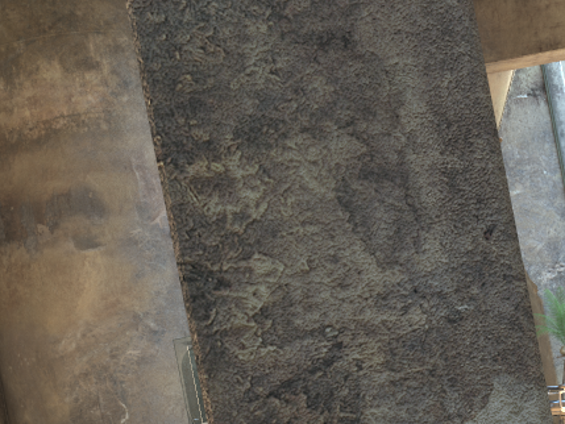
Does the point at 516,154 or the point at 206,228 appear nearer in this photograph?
the point at 206,228

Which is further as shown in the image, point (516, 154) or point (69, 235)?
point (69, 235)

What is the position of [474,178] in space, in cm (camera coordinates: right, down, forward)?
(25, -4, 153)

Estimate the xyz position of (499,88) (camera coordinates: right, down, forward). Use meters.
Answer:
(2.57, -1.44, 13.92)

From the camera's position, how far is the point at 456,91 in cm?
155

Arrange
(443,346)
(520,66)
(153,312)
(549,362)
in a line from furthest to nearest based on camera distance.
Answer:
(153,312), (549,362), (520,66), (443,346)

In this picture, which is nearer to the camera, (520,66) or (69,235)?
(520,66)

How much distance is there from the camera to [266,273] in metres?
1.53

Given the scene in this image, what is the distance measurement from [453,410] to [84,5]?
76.3 feet

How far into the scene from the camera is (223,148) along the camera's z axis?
1.56 meters

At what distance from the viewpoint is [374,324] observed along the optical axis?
1508mm

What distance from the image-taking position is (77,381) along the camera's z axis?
2269 centimetres

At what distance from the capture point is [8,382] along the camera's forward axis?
2382 centimetres

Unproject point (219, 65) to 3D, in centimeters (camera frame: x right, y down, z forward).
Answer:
(-8, -19, 158)

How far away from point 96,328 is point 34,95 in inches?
183

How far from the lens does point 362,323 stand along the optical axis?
1.51 metres

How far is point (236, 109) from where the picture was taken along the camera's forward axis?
1564mm

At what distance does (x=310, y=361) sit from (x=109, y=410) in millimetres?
21585

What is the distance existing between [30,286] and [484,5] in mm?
15483

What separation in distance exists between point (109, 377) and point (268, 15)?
2157cm

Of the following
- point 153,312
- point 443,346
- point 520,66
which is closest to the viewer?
point 443,346

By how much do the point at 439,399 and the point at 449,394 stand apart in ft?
0.05

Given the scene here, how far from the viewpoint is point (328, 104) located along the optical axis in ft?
5.11
